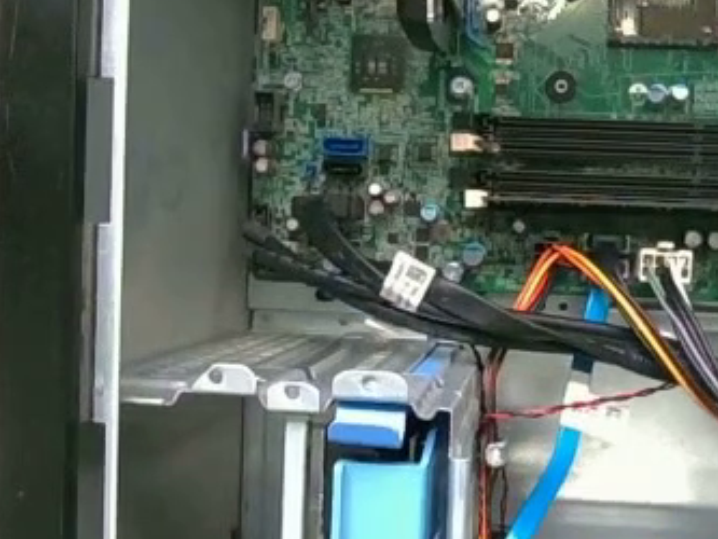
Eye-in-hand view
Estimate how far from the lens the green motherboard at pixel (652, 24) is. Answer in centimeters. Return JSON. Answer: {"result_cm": 31.2}
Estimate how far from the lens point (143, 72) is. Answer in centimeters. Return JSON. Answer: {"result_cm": 23.6}
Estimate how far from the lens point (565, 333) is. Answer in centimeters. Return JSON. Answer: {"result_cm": 26.8}
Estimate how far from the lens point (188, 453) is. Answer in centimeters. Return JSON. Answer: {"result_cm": 30.7}
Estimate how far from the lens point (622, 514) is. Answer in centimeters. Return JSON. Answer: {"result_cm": 33.9}
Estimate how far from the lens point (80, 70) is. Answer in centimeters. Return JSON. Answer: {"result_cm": 19.3}
